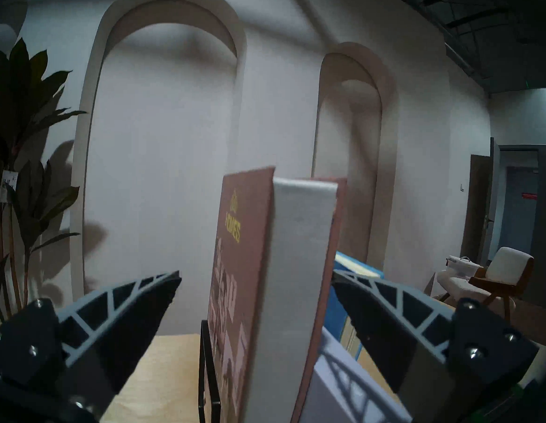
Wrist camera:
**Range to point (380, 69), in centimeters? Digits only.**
170.1

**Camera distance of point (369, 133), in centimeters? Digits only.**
187.0

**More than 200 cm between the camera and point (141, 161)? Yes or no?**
no

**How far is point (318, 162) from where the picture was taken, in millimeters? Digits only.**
1692

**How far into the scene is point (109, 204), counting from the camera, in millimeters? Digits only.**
1147

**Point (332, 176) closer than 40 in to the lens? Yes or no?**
no

